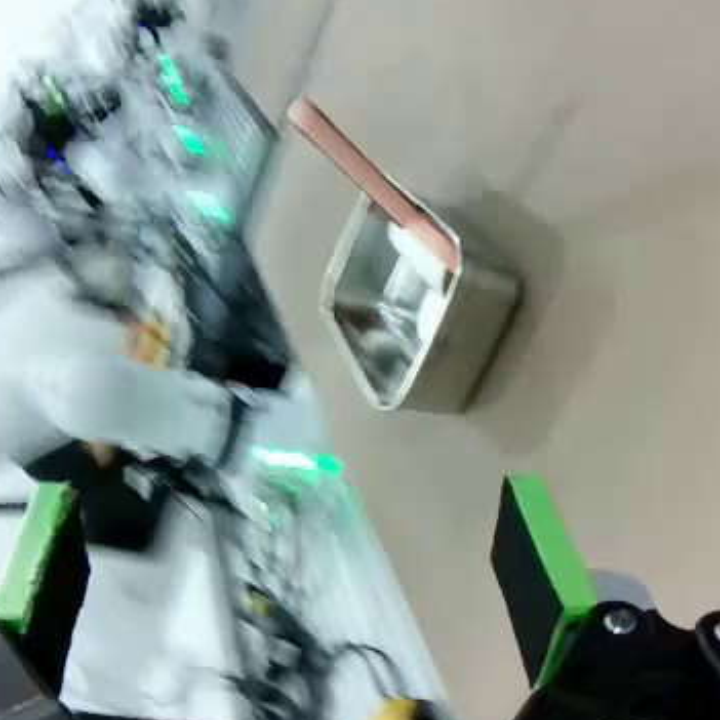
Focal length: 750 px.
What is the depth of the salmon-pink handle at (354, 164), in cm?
46.8
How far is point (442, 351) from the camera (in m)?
0.449
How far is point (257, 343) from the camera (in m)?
2.168
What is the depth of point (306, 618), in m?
0.953
